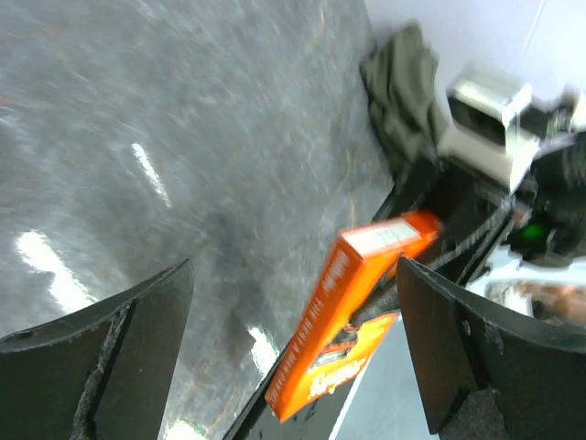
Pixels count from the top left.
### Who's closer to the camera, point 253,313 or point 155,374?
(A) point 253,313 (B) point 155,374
(B)

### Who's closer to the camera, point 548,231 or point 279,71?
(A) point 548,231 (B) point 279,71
(A)

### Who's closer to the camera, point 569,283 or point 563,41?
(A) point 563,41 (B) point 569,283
(B)

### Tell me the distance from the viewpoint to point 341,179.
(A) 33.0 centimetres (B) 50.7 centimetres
(B)

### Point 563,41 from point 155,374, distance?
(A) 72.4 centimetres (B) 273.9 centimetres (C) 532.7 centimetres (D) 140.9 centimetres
(A)

